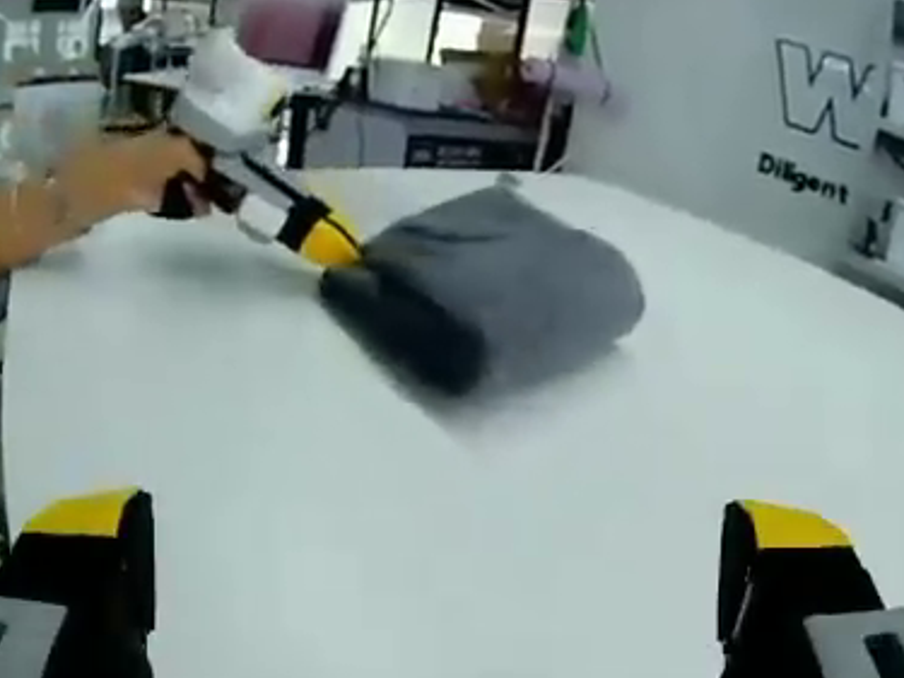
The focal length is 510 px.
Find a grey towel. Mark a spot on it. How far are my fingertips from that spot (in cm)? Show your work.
Where the fingertips would meet: pixel (468, 480), depth ≈ 12.8 cm
Grey towel: pixel (480, 290), depth ≈ 28.6 cm
Forward = object depth - fingertip depth = 28.6 - 12.8 = 15.8 cm
Right of the fingertips ≈ 2.0 cm
Down from the fingertips ≈ -4.5 cm
Straight-line distance = √(forward² + right² + down²) = √(15.8² + 2.0² + (-4.5)²) = 16.5 cm
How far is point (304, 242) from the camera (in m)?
0.35
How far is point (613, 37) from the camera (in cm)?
251.8
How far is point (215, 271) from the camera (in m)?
0.37
